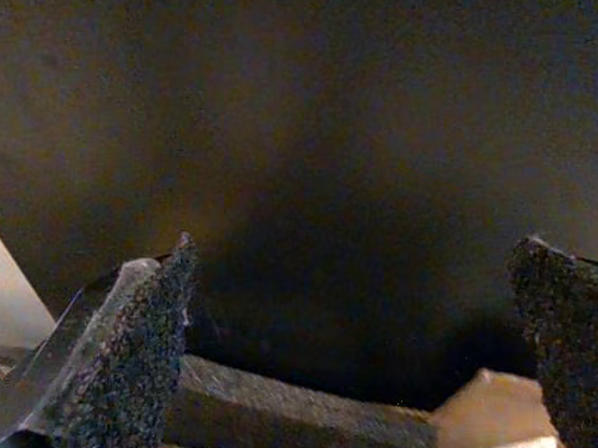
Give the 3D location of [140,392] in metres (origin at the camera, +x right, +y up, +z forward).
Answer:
(-0.025, -0.026, 0.079)

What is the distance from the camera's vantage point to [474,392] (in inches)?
10.91

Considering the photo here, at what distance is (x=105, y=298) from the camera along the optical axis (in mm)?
78

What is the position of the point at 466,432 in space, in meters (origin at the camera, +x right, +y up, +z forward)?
(0.105, -0.131, 0.316)

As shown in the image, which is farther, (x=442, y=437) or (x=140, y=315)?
(x=442, y=437)

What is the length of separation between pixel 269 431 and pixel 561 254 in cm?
30.1

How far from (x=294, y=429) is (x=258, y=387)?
1.47 inches

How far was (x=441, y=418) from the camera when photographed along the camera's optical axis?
313 millimetres

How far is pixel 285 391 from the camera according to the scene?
1.119ft

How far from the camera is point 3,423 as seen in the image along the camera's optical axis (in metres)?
0.061

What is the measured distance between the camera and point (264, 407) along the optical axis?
13.07 inches

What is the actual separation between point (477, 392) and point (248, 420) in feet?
0.511

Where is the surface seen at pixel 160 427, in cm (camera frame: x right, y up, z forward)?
(-2.4, -3.6, 8.9)

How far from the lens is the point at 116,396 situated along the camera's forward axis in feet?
0.233

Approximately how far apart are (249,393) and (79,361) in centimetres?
28.7

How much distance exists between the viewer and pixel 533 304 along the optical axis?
3.91 inches

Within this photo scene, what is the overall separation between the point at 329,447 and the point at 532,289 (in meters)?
0.283

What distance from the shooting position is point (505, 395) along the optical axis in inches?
10.55
